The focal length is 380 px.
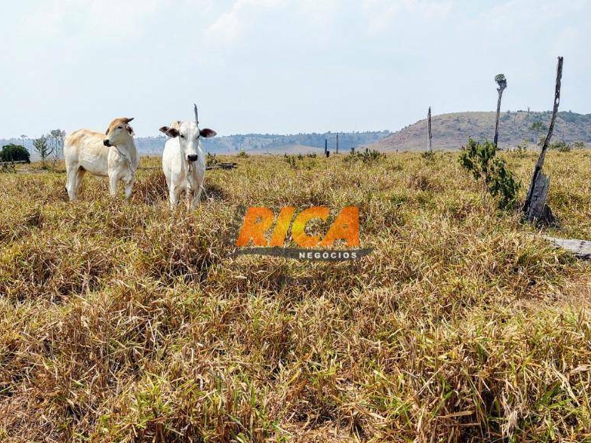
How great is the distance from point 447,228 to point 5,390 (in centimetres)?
484

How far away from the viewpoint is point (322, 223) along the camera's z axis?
5.57 m

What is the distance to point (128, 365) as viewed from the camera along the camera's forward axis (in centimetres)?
283

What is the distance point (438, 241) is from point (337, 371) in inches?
97.7

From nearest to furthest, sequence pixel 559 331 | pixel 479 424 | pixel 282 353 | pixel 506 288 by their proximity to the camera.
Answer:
1. pixel 479 424
2. pixel 559 331
3. pixel 282 353
4. pixel 506 288

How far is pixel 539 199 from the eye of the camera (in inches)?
245

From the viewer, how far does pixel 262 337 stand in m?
3.15

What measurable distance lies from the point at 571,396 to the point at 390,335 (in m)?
1.15

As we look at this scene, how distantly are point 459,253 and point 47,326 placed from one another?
4252 mm

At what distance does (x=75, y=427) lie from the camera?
2326mm

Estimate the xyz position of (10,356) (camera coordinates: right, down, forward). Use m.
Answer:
(-2.33, 1.10, 2.99)

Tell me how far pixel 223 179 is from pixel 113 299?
7.27m

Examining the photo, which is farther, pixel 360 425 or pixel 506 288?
pixel 506 288

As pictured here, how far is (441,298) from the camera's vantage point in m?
3.78

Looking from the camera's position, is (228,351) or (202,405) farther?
(228,351)

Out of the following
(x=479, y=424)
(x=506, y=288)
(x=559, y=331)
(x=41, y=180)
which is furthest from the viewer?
(x=41, y=180)

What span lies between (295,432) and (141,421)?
95 centimetres

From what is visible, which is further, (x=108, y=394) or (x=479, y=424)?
(x=108, y=394)

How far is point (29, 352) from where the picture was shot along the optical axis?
9.51ft

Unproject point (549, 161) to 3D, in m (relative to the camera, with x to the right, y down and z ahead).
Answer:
(8.27, -1.98, 13.03)

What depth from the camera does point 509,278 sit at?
4180 mm

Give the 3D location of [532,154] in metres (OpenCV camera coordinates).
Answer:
(10.11, -2.89, 17.02)

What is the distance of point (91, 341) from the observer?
2912 millimetres
